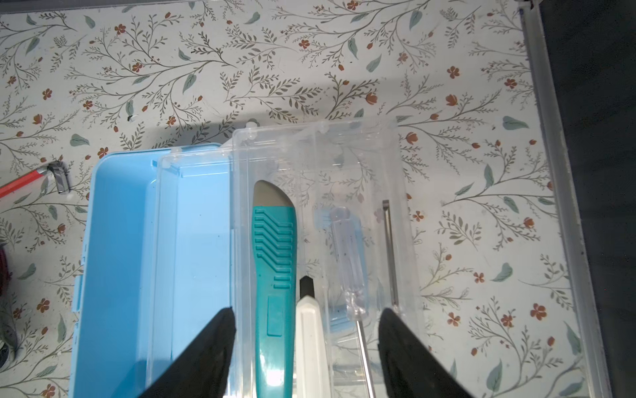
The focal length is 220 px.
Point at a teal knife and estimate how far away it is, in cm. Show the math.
Position in the image: (272, 212)
Endpoints: (256, 289), (295, 289)
Size in pixels = 295 - 256 = 39 px
Real size: about 2.7 cm
Depth = focal length * real size / size in pixels = 220 * 2.7 / 39 = 15.2 cm
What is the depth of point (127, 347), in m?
0.258
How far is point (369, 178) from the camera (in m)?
0.289
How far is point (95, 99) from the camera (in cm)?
33.9
